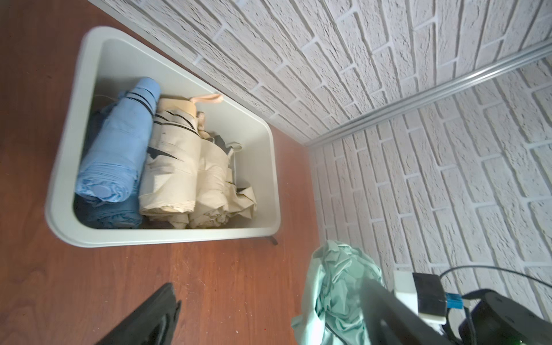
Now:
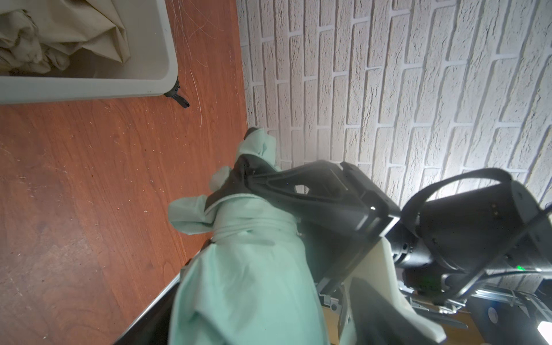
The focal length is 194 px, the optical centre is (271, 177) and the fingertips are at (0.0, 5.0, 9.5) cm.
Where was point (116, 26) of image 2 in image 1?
[254, 203]
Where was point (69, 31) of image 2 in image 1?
[235, 207]
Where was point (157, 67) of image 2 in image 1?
[270, 221]
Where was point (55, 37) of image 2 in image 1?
[229, 211]
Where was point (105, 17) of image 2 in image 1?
[251, 200]
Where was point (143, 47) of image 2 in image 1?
[264, 211]
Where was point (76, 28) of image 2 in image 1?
[238, 206]
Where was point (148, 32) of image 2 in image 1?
[268, 204]
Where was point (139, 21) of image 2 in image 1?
[265, 200]
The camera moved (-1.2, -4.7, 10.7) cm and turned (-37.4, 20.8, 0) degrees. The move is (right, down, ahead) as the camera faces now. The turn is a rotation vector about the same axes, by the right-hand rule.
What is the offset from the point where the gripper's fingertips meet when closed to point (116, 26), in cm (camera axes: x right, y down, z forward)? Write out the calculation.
Same point in image 1: (254, 203)
Lens distortion: small
With the camera's turn undone = (254, 203) rotated by (37.4, -20.8, 0) degrees = (165, 59)
Disparity in x = 165 - 116 = 49 px
Pixels from centre = 165 - 271 = -106 px
Depth = (focal length * move right - pixels from centre * move ahead) / disparity = (194 * (-1.2) - (-106) * 10.7) / 49 = (-232.8 - (-1134.2)) / 49 = 901.4 / 49 = 18.4 cm
Right of the camera: about -14.9 cm
Down from the camera: about -13.6 cm
Offset = (right, down, depth) - fingertips = (-14.9, -13.6, 18.4) - (0.0, 5.0, 9.5) = (-14.9, -18.6, 8.9) cm
If I closed now, would that point be between the fingertips? no
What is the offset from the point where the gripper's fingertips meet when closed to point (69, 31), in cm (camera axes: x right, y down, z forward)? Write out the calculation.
Same point in image 1: (235, 207)
Lens distortion: small
With the camera's turn undone = (235, 207) rotated by (37.4, -20.8, 0) degrees = (139, 63)
Disparity in x = 139 - 69 = 70 px
Pixels from centre = 139 - 271 = -132 px
Depth = (focal length * move right - pixels from centre * move ahead) / disparity = (194 * (-1.2) - (-132) * 10.7) / 70 = (-232.8 - (-1412.4)) / 70 = 1179.6 / 70 = 16.9 cm
Right of the camera: about -17.7 cm
Down from the camera: about -12.1 cm
Offset = (right, down, depth) - fingertips = (-17.7, -12.1, 16.9) - (0.0, 5.0, 9.5) = (-17.7, -17.1, 7.4) cm
If I closed now, would that point be between the fingertips? no
